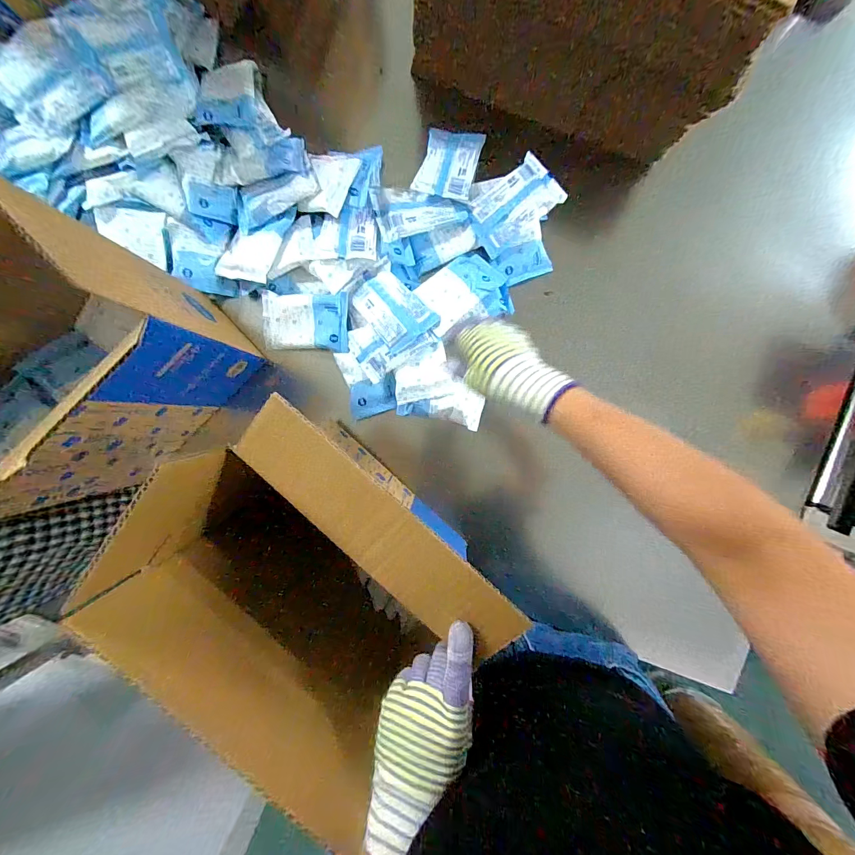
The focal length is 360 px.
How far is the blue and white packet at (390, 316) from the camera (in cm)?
52.3
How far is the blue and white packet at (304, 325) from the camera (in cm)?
53.6
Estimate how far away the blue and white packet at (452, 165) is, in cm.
54.5
